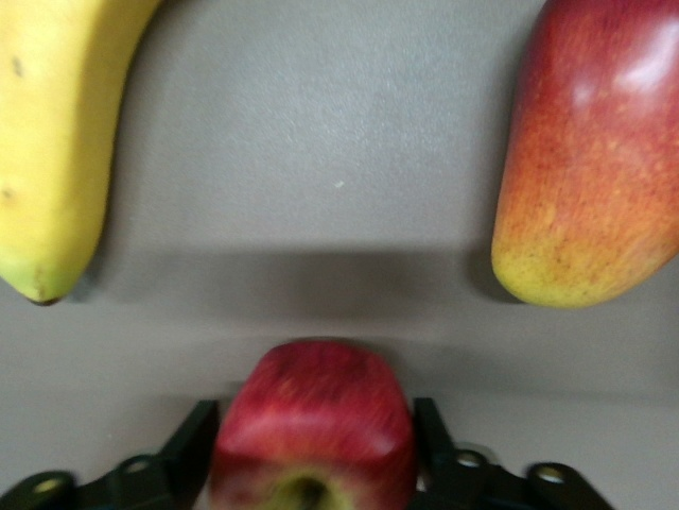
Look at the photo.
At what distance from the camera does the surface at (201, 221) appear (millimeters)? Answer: roughly 162 millimeters
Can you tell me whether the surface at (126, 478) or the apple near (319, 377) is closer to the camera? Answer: the surface at (126, 478)
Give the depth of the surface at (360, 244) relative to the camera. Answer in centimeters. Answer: roughly 16.3 centimeters
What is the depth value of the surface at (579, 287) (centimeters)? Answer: roughly 12.2 centimeters
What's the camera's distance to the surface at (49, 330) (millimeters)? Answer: roughly 172 millimeters
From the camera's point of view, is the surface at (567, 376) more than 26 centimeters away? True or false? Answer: false
